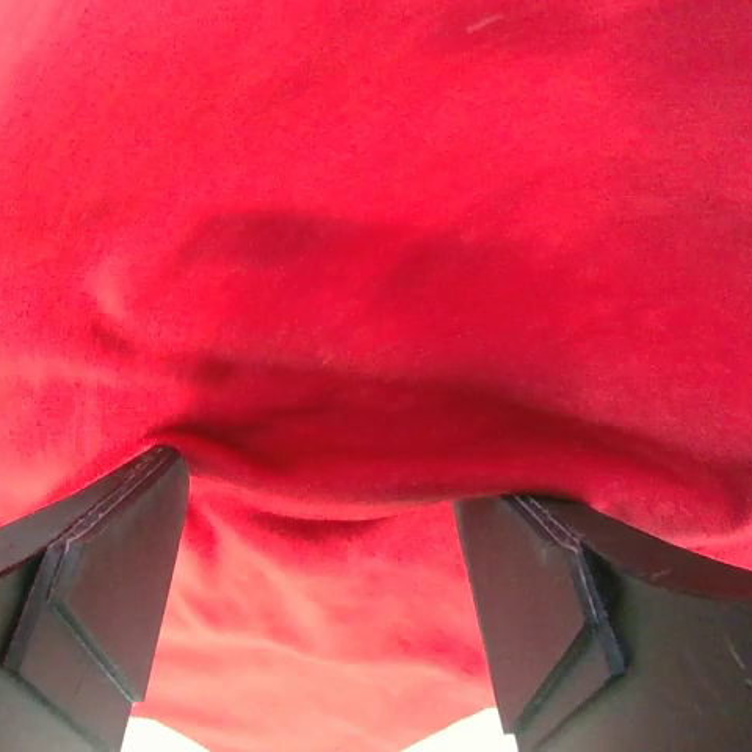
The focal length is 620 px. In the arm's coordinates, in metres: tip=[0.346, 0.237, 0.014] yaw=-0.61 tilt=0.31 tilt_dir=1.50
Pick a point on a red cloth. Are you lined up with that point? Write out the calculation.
Red cloth: at (387, 257)
Going straight down, the gripper lands at: (307, 451)
Gap right in the image ≈ 0.016 m
Gap up in the image ≈ 0.053 m
Image right, in the arm's axes = (cos(yaw), sin(yaw)) = (cos(-0.61), sin(-0.61)) = (0.820, -0.573)
Image up, in the arm's axes = (-sin(yaw), cos(yaw)) = (0.573, 0.820)
Move = gap right * image right + gap up * image up = 0.016 * (0.820, -0.573) + 0.053 * (0.573, 0.820) = (0.043, 0.034) m
Target = tip + move = (0.346, 0.237) + (0.043, 0.034) = (0.389, 0.271) m
Length of the move = sqrt(0.043^2 + 0.034^2) = 0.055 m
Lined up (within 0.02 m)? 0.055 >= 0.02, so no
